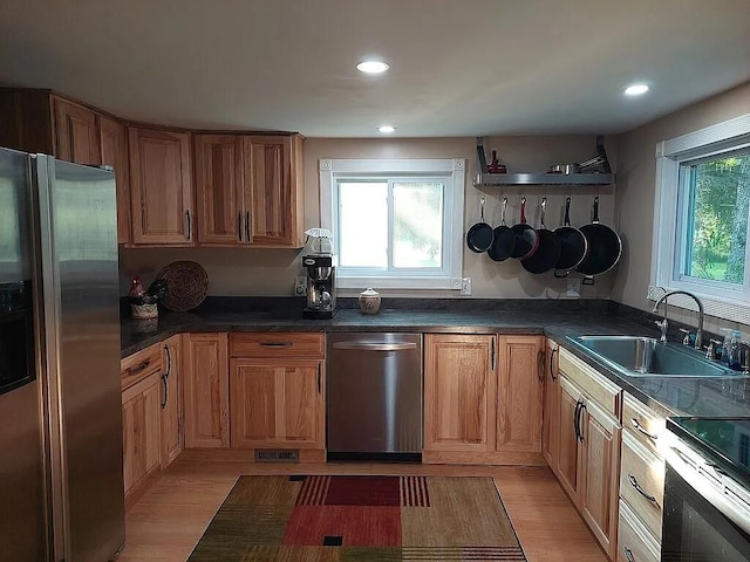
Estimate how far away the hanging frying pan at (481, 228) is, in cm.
376.4
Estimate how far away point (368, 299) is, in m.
3.669
